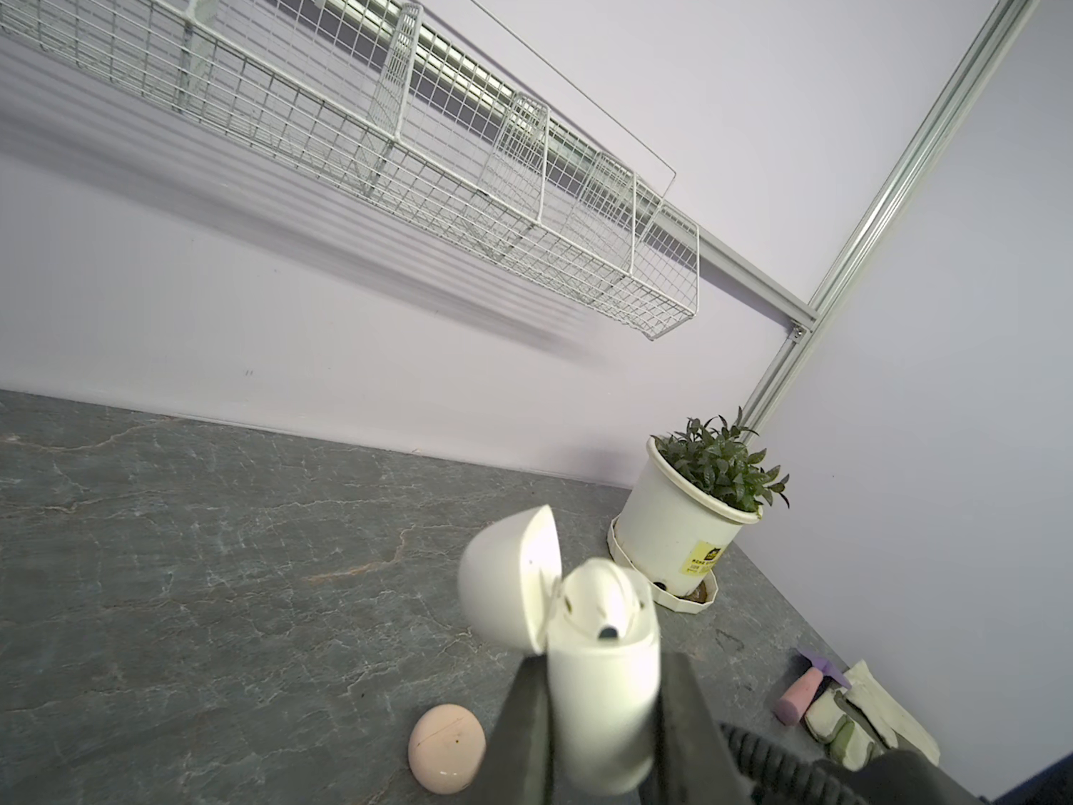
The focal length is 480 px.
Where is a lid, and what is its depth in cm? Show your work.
Location: (511, 559)
Edge pixels: (461, 562), (557, 583)
Size in pixels = √((557 - 461)² + (583 - 562)²) = 98 px
Physical size ≈ 1.9 cm
Distance = focal length · physical size / size in pixels = 480 · 1.9 / 98 = 9.3 cm
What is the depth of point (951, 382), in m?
0.725
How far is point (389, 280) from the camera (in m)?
0.536
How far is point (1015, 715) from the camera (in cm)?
60.5
